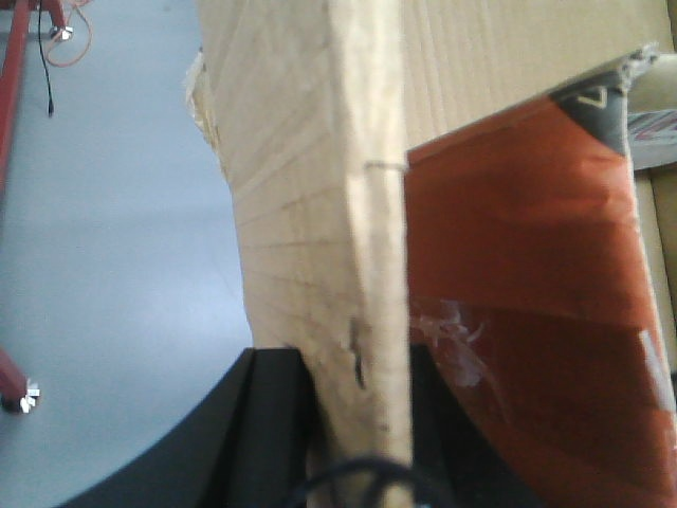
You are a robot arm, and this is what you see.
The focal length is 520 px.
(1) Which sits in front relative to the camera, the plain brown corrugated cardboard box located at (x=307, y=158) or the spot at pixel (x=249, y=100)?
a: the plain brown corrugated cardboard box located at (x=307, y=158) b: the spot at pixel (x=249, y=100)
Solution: a
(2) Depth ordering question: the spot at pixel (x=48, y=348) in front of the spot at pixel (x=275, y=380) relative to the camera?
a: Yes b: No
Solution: b
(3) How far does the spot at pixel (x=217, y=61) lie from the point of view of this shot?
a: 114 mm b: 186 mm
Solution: b
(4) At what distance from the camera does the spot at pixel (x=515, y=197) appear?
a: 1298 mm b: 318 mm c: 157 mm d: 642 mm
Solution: c
